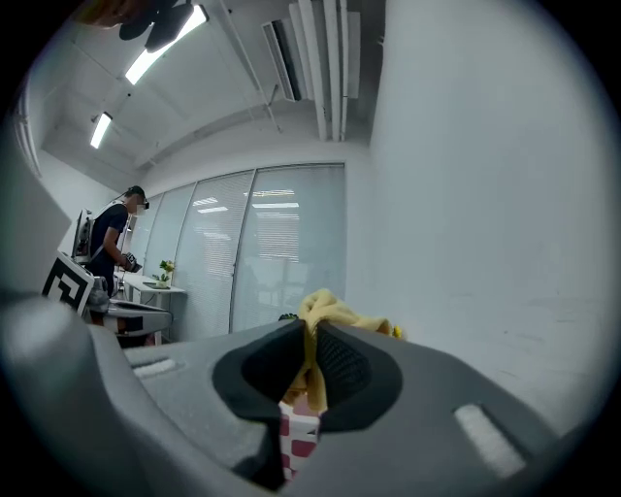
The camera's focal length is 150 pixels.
### How far is the cloth located at (332, 314) from me, looking through this camera (centimetres)? Round it.
11

### What distance separates the spot at pixel (332, 327) from the camera (centimetres)? Round it.
9

### how much deeper in the frame is the spot at pixel (334, 184) than the spot at pixel (433, 202)
Measure in centimetres. Round it.
96

### What's the range from the camera to the spot at pixel (375, 141) (centimetres)? Round it.
121

